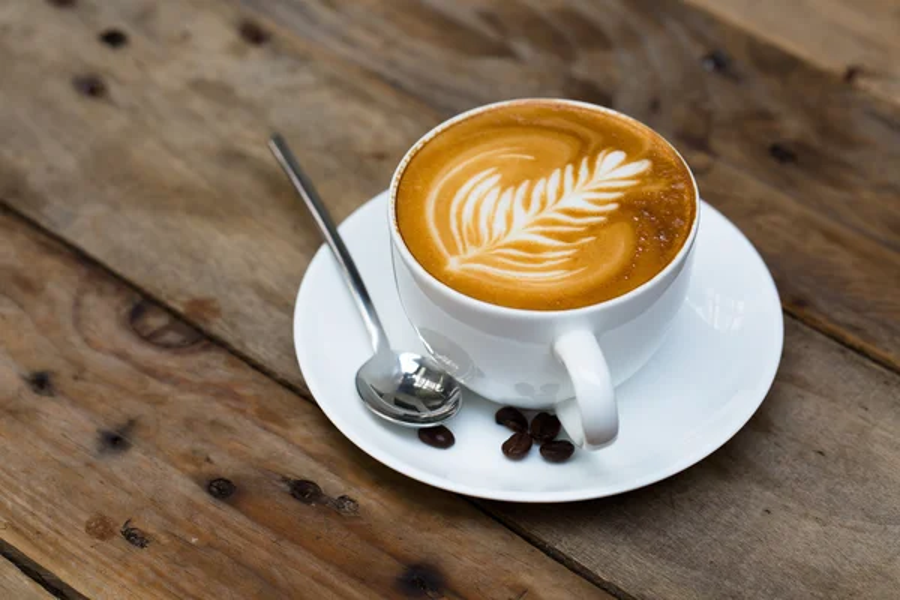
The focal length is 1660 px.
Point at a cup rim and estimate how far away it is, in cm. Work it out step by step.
Pixel: (533, 311)
Opposite edges: (389, 203), (695, 236)
Apparent size = sqrt((695 - 389)^2 + (236 - 203)^2) = 308 px
Actual size: about 9.2 cm
Depth = focal length * actual size / apparent size = 1660 * 9.2 / 308 = 49.6 cm
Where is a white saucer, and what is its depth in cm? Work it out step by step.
Pixel: (650, 401)
Opposite edges: (303, 374), (771, 374)
Apparent size = 771 - 303 = 468 px
Actual size: about 14.7 cm
Depth = focal length * actual size / apparent size = 1660 * 14.7 / 468 = 52.1 cm
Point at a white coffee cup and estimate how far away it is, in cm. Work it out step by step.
Pixel: (542, 338)
Opposite edges: (398, 290), (644, 362)
Apparent size = sqrt((644 - 398)^2 + (362 - 290)^2) = 256 px
Actual size: about 7.5 cm
Depth = focal length * actual size / apparent size = 1660 * 7.5 / 256 = 48.6 cm
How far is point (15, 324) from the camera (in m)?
0.557
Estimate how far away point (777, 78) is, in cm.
64.1
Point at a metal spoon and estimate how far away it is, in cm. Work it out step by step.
Pixel: (386, 368)
Opposite edges: (275, 134), (431, 425)
Apparent size = sqrt((431 - 275)^2 + (425 - 134)^2) = 330 px
Actual size: about 10.4 cm
Depth = focal length * actual size / apparent size = 1660 * 10.4 / 330 = 52.3 cm
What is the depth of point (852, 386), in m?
0.536
